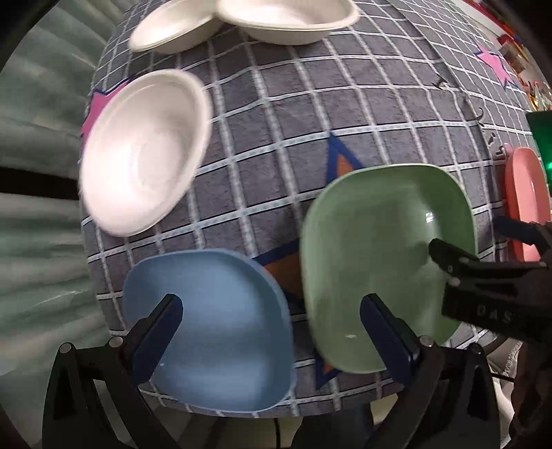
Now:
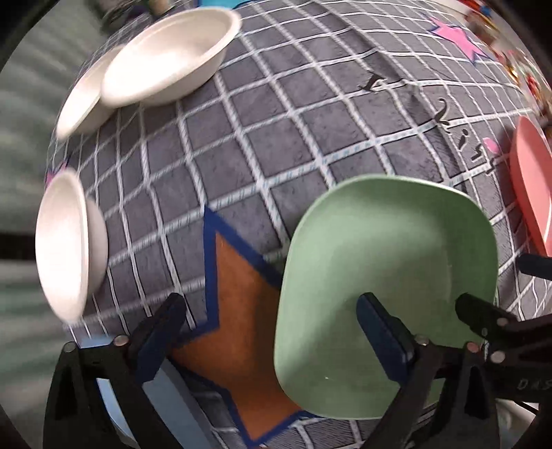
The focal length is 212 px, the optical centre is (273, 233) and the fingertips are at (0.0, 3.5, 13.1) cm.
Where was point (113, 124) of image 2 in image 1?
[203, 51]
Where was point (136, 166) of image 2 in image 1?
[246, 87]
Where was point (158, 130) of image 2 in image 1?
[272, 63]
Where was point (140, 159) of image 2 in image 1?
[252, 82]
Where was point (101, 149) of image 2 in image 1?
[190, 69]
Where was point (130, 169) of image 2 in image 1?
[235, 89]
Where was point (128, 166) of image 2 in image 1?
[233, 87]
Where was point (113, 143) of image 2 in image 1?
[205, 66]
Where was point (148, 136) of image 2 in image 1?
[260, 66]
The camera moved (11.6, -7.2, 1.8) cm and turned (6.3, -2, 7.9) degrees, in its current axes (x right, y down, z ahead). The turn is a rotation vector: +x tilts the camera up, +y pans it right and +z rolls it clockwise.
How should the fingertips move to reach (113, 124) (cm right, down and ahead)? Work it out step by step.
Same point in image 1: (203, 51)
Lens distortion: too large to triangulate
Depth ≈ 15.3 cm
Right of the camera ≈ -16.8 cm
Down from the camera ≈ -11.4 cm
Offset = (right, down, depth) − fingertips = (-16.8, -11.4, 15.3) − (0.0, 3.5, 13.1) = (-16.8, -14.9, 2.2) cm
Between the fingers? no
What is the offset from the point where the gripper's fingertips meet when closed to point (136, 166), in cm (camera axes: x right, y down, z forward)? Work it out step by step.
Same point in image 1: (246, 87)
Lens distortion: too large to triangulate
Depth ≈ 13.8 cm
Right of the camera ≈ -11.0 cm
Down from the camera ≈ -5.3 cm
Offset = (right, down, depth) − fingertips = (-11.0, -5.3, 13.8) − (0.0, 3.5, 13.1) = (-11.0, -8.8, 0.7) cm
Between the fingers? no
